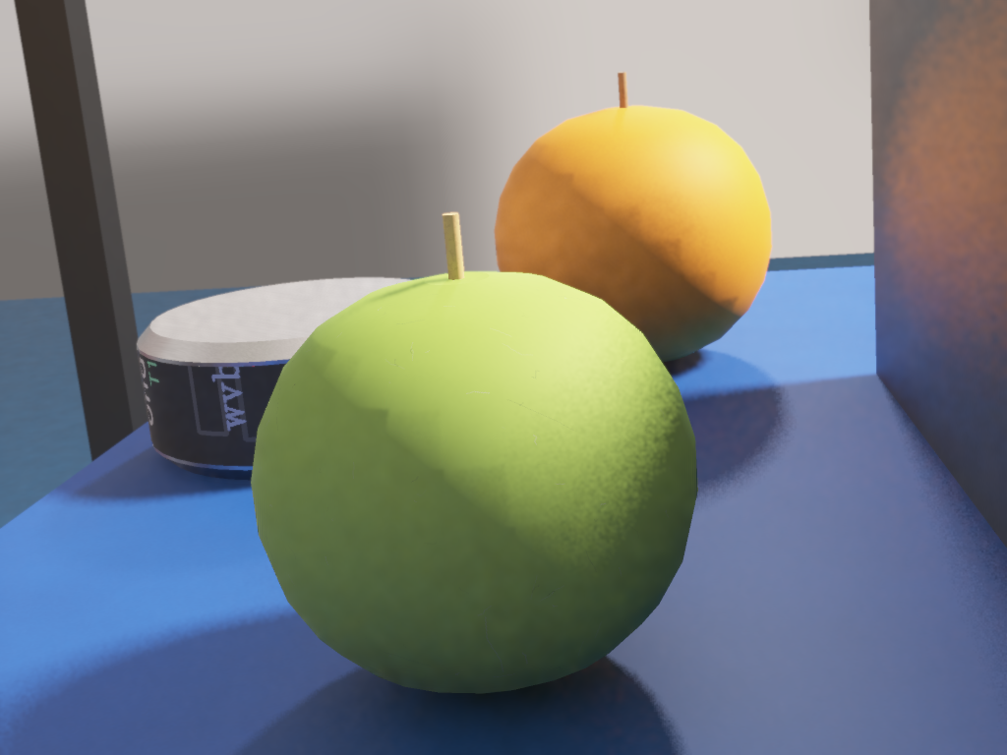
Give me the range from the camera to the spot at (927,303). Reply in plain English.
Answer: Approximately 31.8 cm.
Is the spot at (316,400) nearer than 10 cm to the camera or not? Return a boolean.
Answer: False
Is the gap between the camera and the spot at (60,366) smaller than 900 cm? Return a boolean.
Answer: True
Can you tell how far the spot at (1,535) is from the camera? Reply in plain English.
Answer: Its depth is about 32.1 cm.
